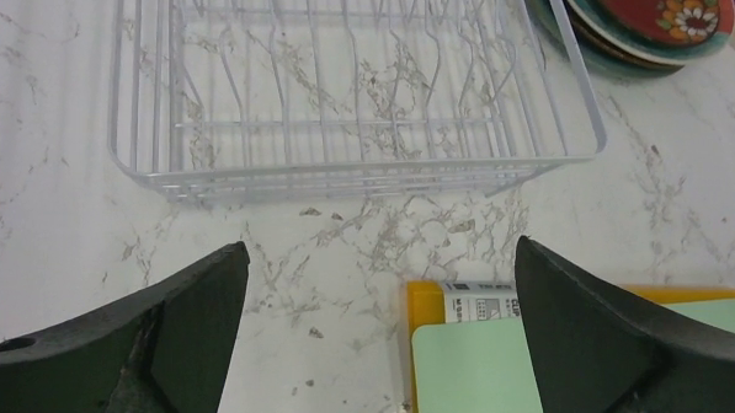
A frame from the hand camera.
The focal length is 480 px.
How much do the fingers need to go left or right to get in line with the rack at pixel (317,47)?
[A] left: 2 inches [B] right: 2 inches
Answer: [A]
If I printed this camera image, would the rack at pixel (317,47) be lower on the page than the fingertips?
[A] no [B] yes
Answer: [A]
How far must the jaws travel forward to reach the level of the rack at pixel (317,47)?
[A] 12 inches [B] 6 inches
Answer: [A]
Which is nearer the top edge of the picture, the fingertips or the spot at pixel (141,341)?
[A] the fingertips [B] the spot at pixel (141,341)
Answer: [A]
